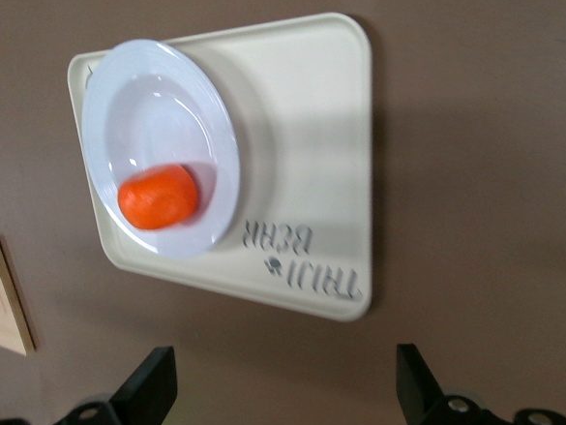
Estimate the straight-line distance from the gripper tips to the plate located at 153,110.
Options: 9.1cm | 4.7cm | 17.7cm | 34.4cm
34.4cm
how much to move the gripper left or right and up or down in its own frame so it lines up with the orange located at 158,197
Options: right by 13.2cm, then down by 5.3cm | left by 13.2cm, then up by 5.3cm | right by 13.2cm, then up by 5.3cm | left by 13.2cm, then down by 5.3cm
left by 13.2cm, then up by 5.3cm
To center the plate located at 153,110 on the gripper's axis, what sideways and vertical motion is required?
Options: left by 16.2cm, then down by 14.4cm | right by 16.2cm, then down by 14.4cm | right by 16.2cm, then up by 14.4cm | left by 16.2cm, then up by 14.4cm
left by 16.2cm, then up by 14.4cm
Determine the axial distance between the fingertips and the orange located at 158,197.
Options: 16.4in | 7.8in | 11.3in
7.8in
